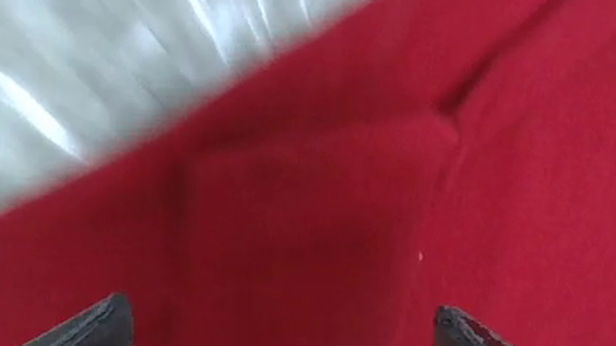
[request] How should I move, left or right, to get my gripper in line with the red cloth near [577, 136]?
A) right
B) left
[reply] A
